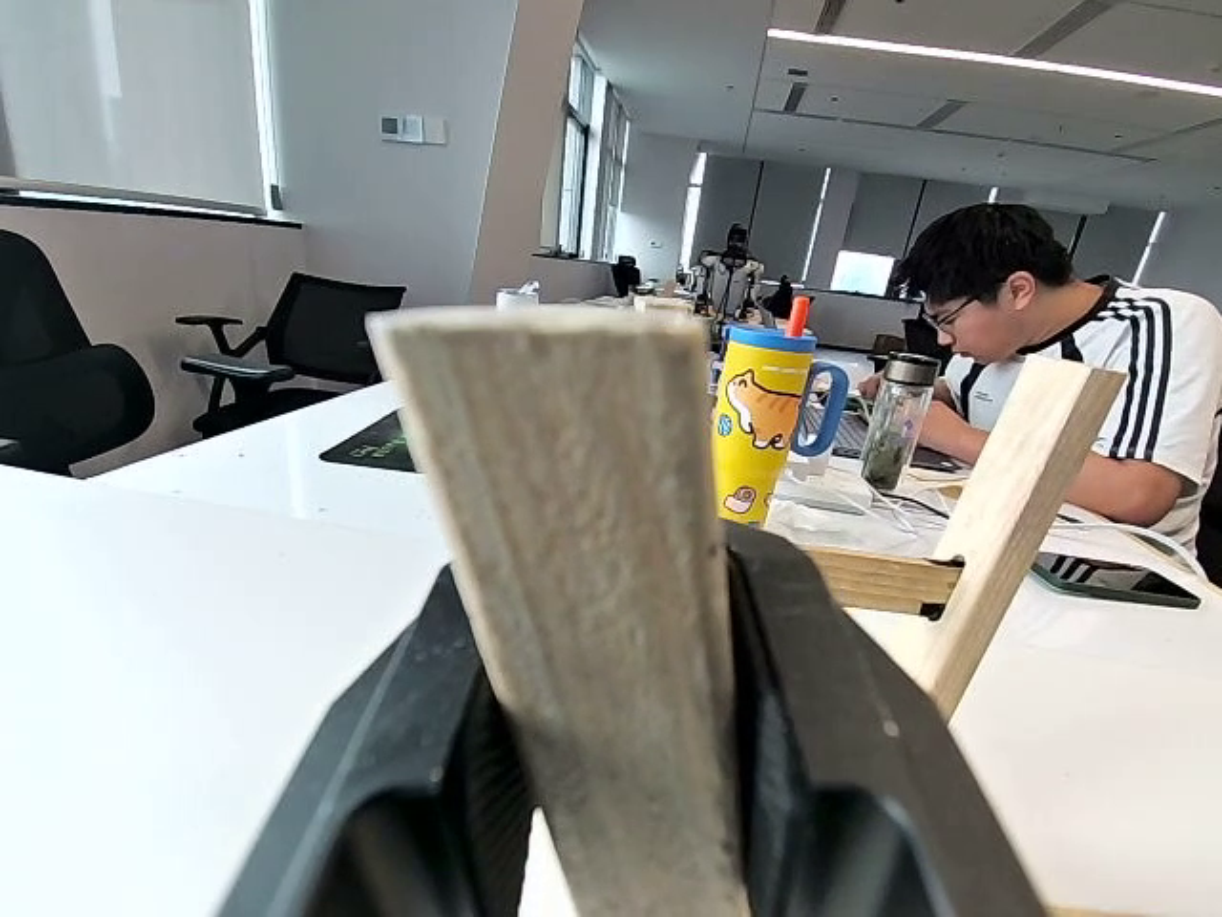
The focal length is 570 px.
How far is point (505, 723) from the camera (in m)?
0.063
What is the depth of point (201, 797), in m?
0.258
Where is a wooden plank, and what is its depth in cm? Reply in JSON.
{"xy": [863, 581], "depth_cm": 22.5}
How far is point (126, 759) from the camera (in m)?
0.270
